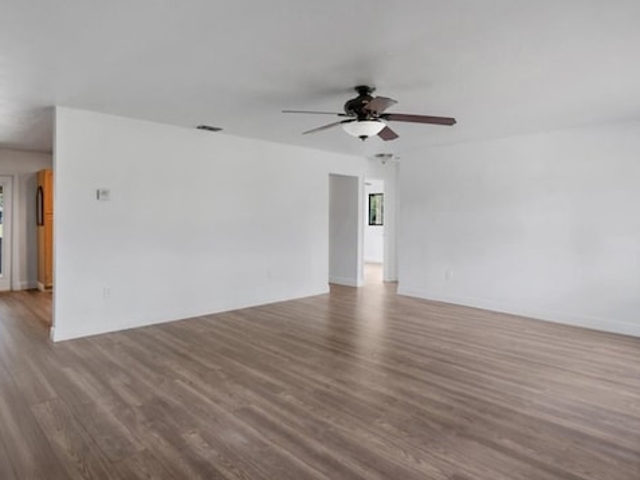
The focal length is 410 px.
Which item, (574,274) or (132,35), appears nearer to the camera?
(132,35)

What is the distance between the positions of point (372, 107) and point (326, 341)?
252 centimetres

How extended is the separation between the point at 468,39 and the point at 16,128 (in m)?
5.72

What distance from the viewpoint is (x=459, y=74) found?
324 centimetres

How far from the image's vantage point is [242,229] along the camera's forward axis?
600 cm

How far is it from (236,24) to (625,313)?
5366 millimetres

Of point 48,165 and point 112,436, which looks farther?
point 48,165

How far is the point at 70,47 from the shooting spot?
106 inches

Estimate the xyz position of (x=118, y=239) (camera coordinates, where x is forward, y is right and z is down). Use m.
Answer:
(4.70, -2.38, -0.01)

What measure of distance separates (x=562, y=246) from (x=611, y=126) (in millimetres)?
1552

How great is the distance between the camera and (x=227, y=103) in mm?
4099

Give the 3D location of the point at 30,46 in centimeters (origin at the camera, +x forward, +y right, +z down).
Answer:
(266, -200, -134)

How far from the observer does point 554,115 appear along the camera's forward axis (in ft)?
15.2

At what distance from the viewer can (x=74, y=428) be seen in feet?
8.46

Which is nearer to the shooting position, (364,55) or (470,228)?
(364,55)

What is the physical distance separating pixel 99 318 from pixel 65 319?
0.37 m

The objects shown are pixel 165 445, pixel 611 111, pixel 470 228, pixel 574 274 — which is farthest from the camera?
pixel 470 228

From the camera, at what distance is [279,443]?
249cm

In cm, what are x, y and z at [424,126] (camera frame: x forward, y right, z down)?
(512, 131, -144)

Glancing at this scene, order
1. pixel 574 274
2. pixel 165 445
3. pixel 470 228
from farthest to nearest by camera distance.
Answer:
pixel 470 228 → pixel 574 274 → pixel 165 445

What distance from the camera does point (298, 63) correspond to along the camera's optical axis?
9.79 ft

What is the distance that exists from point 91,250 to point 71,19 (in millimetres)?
2840

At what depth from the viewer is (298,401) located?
3.04 meters
